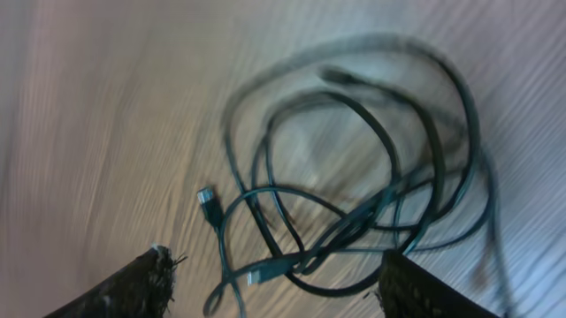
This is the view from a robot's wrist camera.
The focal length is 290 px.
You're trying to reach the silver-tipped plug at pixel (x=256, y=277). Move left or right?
left
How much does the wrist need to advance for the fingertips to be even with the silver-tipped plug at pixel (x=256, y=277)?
~0.142 meters
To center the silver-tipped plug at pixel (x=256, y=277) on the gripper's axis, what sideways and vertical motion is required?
left 0.025 meters and down 0.161 meters
